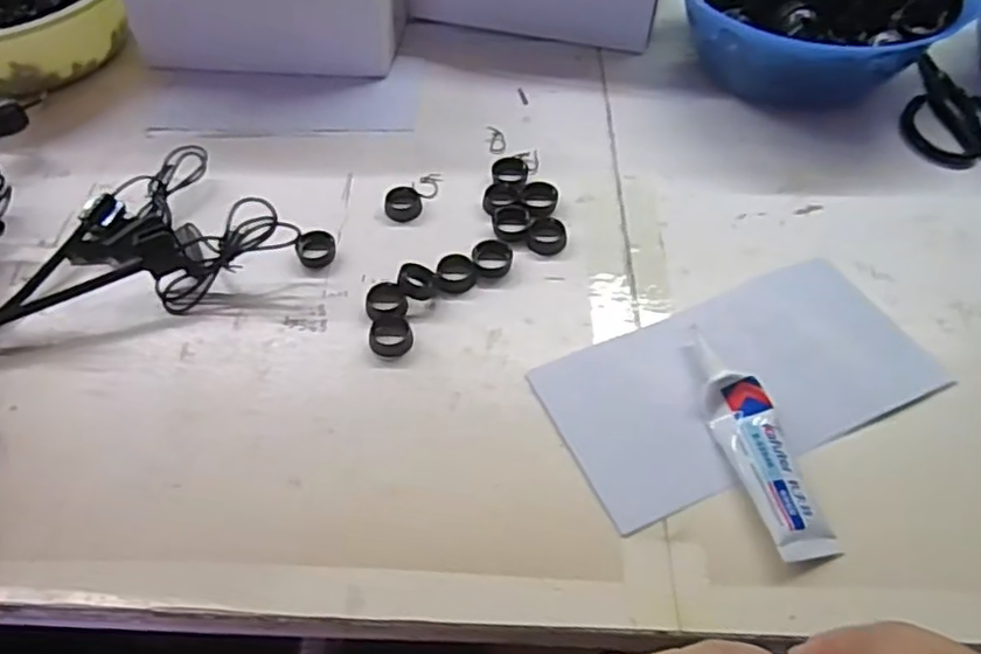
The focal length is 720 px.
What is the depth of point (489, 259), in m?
0.509
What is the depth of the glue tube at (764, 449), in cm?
41.3
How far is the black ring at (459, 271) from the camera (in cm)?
50.8
